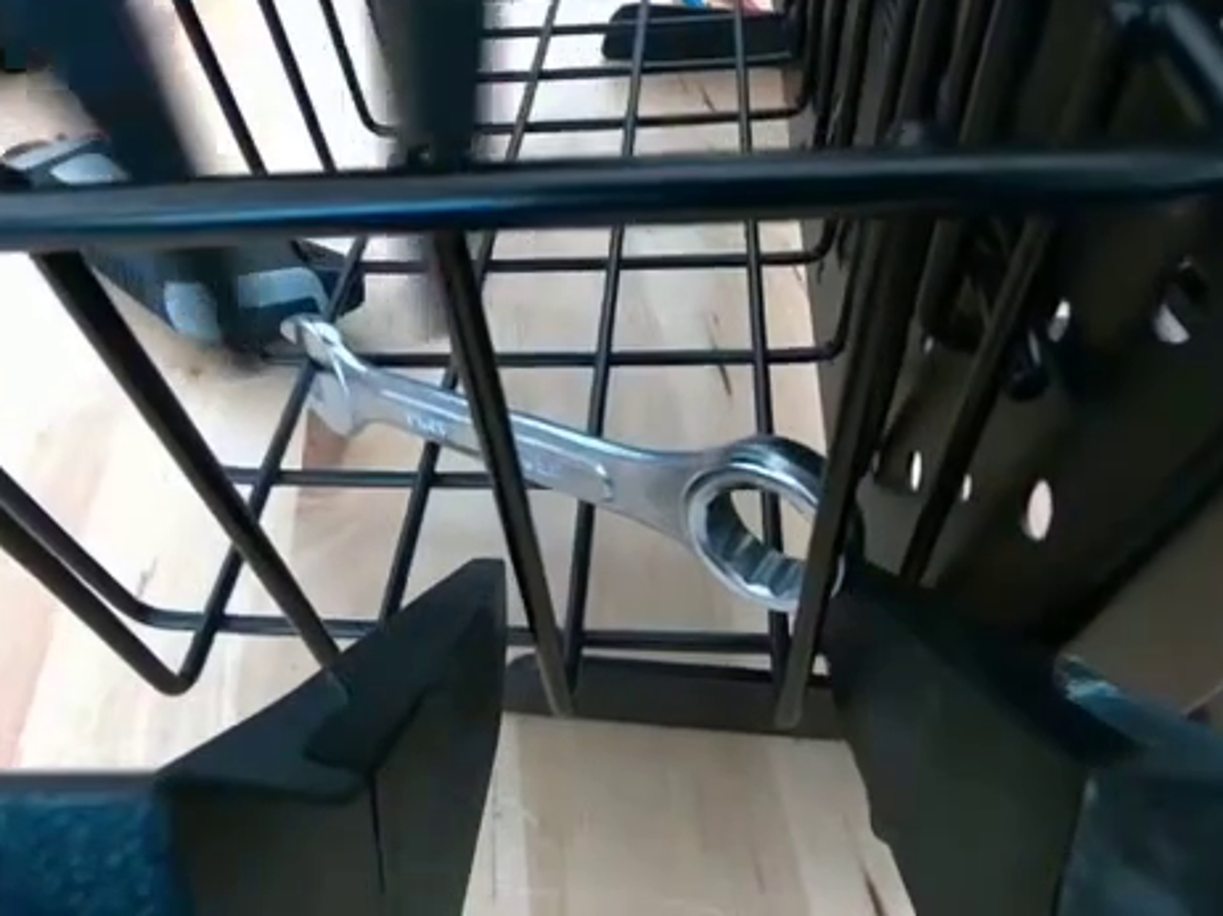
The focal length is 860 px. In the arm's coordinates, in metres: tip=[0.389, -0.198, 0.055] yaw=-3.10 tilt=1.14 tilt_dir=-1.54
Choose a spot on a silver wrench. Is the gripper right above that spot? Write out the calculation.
Silver wrench: at (573, 467)
Going straight down, the gripper lands at: (633, 782)
Gap right in the image ≈ -0.012 m
Gap up in the image ≈ 0.019 m
Image right, in the arm's axes = (cos(yaw), sin(yaw)) = (cos(-3.10), sin(-3.10)) = (-0.999, -0.042)
Image up, in the arm's axes = (-sin(yaw), cos(yaw)) = (0.042, -0.999)
Move = gap right × image right + gap up × image up = -0.012 × (-0.999, -0.042) + 0.019 × (0.042, -0.999) = (0.013, -0.018) m
Target = tip + move = (0.389, -0.198) + (0.013, -0.018) = (0.402, -0.216) m
Distance to move = √(0.013² + (-0.018)²) = 0.022 m
Lined up (within 0.02 m)? 0.022 ≥ 0.02, so no
